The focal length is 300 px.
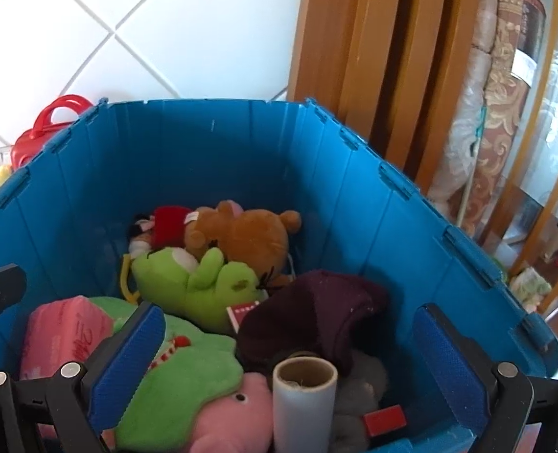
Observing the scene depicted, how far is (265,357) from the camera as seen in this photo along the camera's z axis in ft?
0.82

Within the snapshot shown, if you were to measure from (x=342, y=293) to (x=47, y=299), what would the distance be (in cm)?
28.5

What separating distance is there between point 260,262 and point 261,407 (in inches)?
10.29

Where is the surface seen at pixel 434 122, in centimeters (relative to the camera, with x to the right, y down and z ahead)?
(42.3, -28.3, 70.9)

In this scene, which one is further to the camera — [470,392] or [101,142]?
[101,142]

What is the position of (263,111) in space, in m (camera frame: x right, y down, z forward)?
(-0.029, -0.211, 0.528)

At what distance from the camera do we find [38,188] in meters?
0.24

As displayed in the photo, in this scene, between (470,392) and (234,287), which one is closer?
(470,392)

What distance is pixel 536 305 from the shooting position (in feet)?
2.58

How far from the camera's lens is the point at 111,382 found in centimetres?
6.8

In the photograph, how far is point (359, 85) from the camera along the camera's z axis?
61.1cm

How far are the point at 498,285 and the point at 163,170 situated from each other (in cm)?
55.3

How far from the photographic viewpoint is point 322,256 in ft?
1.40

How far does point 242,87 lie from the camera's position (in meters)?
0.68

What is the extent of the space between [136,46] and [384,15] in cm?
56.1

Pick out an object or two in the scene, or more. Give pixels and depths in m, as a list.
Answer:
- paper roll [304, 410]: 0.174 m

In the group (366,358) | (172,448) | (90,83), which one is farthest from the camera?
(90,83)

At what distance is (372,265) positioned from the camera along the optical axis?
1.000ft
